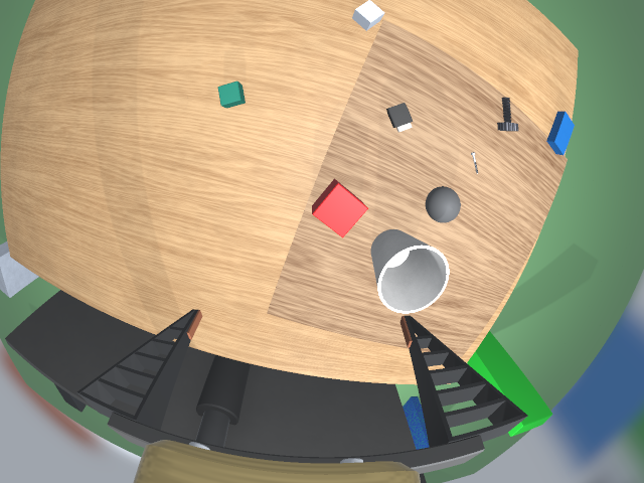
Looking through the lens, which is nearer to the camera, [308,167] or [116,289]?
[308,167]

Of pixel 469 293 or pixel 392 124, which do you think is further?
pixel 469 293

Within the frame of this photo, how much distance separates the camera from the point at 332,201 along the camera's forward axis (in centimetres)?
24.4

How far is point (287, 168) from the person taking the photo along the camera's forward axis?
0.884ft

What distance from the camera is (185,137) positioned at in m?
0.25

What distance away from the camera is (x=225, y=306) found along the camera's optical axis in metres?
0.33

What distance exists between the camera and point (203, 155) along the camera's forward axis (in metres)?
0.26

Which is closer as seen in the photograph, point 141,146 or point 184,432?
point 141,146

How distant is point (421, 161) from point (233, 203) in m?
0.22

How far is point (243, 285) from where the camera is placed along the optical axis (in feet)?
1.04

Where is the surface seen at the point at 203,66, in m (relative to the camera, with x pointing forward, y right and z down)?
(0.221, -0.132, -0.195)

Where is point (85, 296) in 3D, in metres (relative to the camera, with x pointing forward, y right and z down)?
(0.317, -0.427, 0.099)

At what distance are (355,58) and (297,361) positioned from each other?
0.42 meters

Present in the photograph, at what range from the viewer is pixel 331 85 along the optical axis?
23.9 cm

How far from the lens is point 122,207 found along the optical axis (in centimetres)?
27.1

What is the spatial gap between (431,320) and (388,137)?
0.878 ft

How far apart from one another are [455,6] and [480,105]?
140 mm
